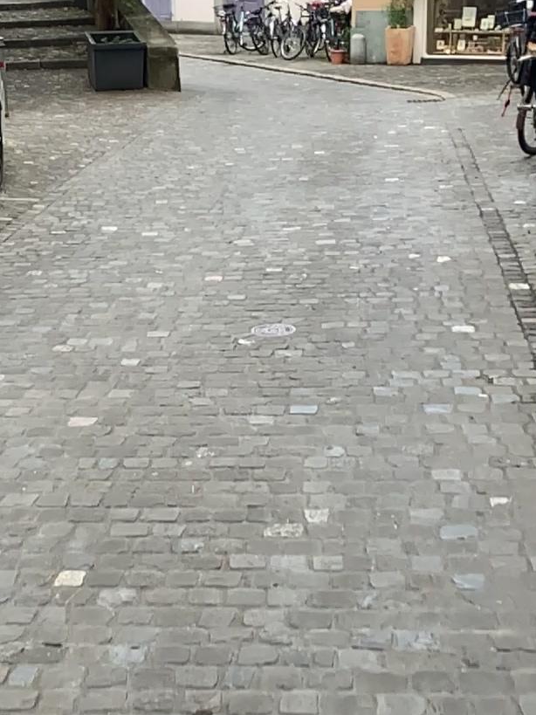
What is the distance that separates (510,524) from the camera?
372 cm

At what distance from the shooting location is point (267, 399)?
469 centimetres

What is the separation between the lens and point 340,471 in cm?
409

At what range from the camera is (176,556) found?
357cm
